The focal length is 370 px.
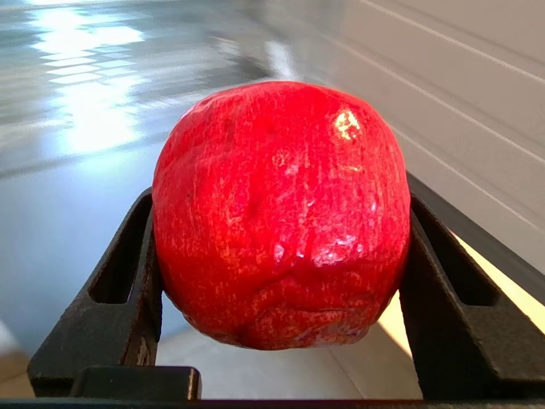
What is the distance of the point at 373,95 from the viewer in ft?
1.38

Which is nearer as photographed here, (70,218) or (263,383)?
(70,218)

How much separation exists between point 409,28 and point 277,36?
0.717 ft

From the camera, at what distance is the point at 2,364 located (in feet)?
2.90

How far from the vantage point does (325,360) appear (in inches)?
41.97

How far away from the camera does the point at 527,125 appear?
1.008 feet

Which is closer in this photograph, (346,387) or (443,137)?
(443,137)

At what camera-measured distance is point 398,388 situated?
3.399 feet

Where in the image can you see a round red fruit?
(280, 213)

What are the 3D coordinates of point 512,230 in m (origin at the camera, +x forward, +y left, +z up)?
(0.346, -0.217, -0.024)

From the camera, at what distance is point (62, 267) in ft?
2.20

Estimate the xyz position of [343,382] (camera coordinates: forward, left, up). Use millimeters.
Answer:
(1031, -194, -493)

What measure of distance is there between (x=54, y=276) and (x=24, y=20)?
44.5 centimetres

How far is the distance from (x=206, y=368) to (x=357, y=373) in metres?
0.42

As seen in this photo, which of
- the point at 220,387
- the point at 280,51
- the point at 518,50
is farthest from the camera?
the point at 220,387

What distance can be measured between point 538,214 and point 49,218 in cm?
65.3

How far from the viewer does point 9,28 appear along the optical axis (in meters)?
0.47

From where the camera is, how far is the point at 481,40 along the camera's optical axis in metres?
0.31
